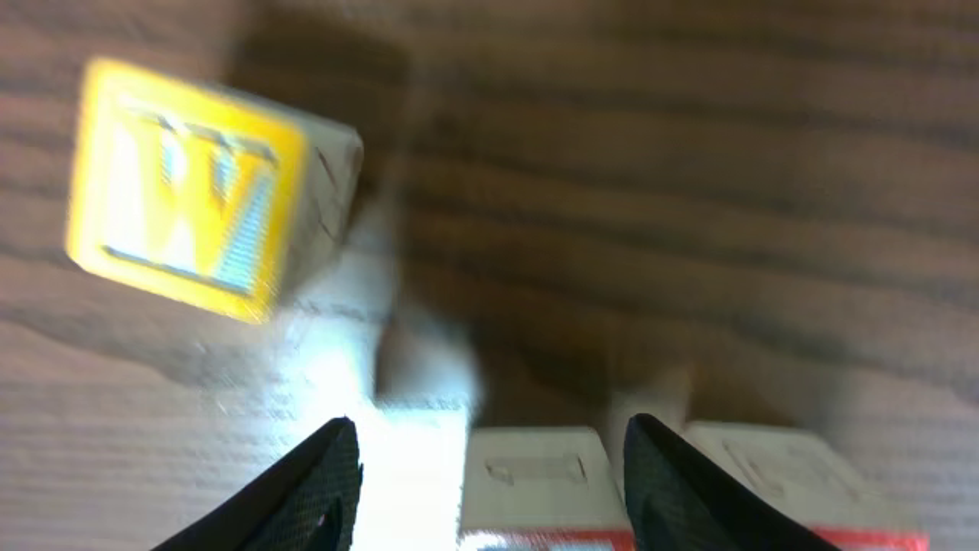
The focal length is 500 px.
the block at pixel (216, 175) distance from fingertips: 6.7 cm.
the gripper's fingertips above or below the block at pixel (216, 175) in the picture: Below.
